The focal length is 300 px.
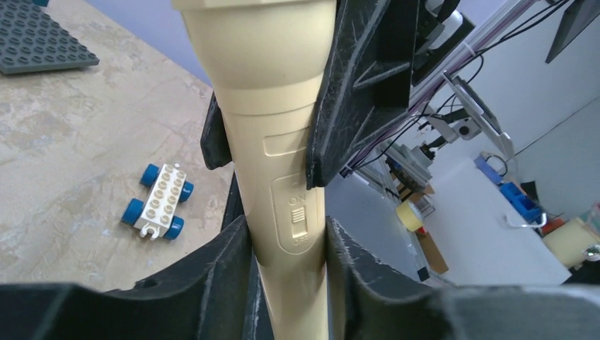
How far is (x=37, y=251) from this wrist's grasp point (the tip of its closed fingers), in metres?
0.258

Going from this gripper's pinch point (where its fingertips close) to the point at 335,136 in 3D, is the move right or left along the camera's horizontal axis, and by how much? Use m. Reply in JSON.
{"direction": "right", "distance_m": 0.018}

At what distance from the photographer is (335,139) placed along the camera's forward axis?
0.100 m

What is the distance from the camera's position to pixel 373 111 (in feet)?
0.465

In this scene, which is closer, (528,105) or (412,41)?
(412,41)

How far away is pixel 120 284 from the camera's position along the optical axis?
0.291 meters

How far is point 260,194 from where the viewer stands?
4.17 inches

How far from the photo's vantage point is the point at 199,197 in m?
0.437

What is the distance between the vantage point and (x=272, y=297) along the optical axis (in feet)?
0.444

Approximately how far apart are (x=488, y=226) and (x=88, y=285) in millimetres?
3022

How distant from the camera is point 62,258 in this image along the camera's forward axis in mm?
272

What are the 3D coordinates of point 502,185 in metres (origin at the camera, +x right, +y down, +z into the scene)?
(1.863, 0.116, 2.835)

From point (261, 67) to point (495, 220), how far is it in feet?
10.124

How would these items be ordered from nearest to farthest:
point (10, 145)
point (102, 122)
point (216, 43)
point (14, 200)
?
point (216, 43) → point (14, 200) → point (10, 145) → point (102, 122)

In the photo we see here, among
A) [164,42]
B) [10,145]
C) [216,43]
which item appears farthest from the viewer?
[164,42]

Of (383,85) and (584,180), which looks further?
(584,180)

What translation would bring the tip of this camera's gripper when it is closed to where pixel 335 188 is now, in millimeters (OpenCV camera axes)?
(86, 16, 615)

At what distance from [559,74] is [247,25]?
127.53 inches

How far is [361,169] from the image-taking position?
0.989 meters

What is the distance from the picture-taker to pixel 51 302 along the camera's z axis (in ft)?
0.105

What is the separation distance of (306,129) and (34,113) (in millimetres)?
405

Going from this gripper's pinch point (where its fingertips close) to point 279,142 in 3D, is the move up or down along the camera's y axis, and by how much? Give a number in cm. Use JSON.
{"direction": "up", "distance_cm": 3.4}

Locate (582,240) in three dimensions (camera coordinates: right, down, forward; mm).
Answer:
(2030, 493, 2196)

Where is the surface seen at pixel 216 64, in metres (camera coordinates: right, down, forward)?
(-0.024, -0.029, 0.082)

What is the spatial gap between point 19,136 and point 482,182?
10.522 ft

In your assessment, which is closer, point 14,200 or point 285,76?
point 285,76

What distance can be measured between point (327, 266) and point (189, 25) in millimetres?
101
